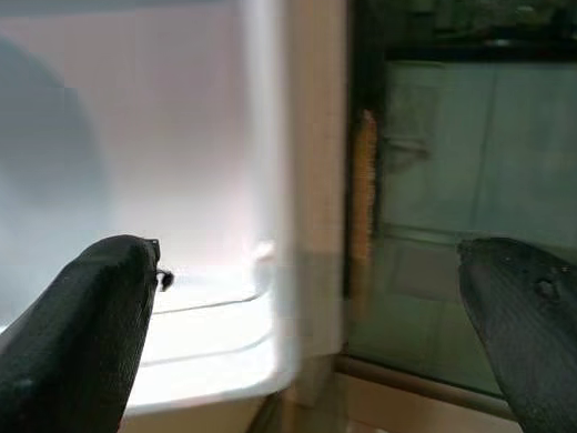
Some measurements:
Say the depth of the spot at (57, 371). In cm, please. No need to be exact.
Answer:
6 cm
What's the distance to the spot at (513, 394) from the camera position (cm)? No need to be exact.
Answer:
8 cm
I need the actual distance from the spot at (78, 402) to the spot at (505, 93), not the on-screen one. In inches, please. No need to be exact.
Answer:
40 in
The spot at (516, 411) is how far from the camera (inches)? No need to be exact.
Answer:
3 in
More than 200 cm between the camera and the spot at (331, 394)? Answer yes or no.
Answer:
no
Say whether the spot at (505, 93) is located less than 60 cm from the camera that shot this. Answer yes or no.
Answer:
no
